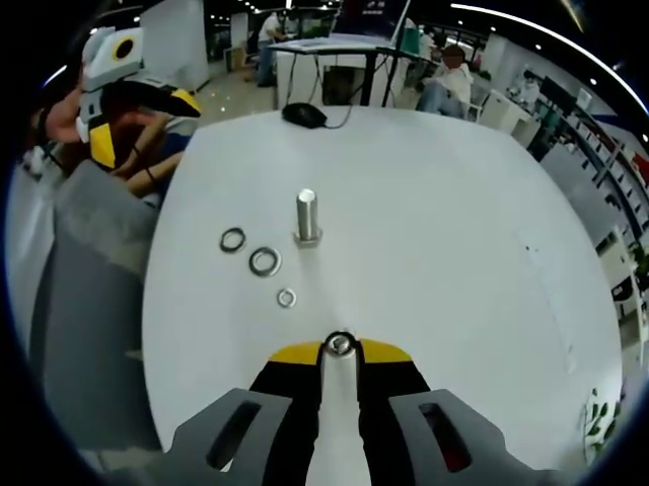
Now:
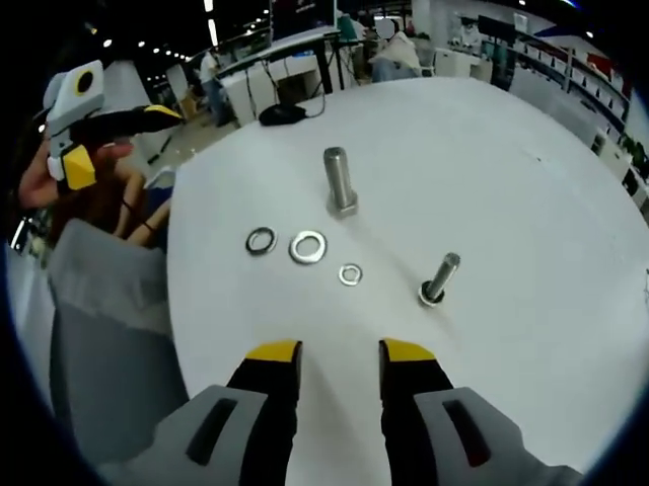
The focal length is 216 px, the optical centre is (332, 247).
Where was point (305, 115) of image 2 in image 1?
[324, 124]
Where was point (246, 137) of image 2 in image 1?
[263, 126]
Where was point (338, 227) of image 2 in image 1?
[295, 253]
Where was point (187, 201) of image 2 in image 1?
[189, 175]
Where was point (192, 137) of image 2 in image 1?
[232, 86]
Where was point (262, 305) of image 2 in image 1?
[215, 295]
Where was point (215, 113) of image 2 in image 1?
[260, 73]
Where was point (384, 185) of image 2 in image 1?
[353, 228]
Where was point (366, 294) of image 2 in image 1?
[292, 318]
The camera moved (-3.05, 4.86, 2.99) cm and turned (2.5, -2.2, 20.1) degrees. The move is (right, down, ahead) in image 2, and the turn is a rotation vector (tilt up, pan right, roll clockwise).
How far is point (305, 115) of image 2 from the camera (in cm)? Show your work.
Same point in image 1: (324, 124)
Lens distortion: too large to triangulate
Estimated depth ≈ 37.8 cm
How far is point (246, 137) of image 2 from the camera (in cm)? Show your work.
Same point in image 1: (263, 126)
Lens distortion: too large to triangulate
Estimated depth ≈ 38.4 cm
